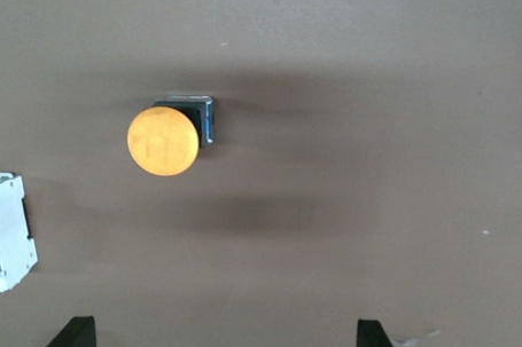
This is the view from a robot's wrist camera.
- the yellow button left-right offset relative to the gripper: 4.2 cm left.
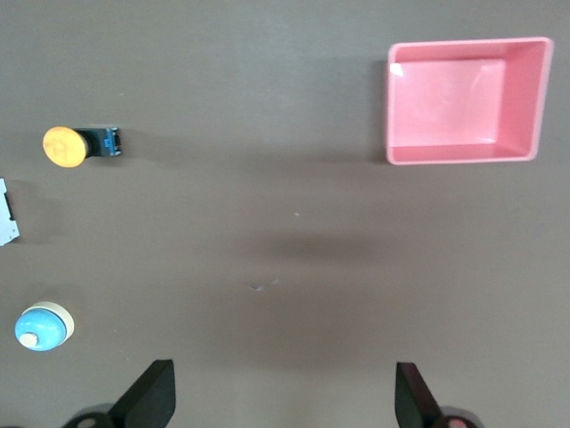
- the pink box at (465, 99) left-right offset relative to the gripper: 18.2 cm right.
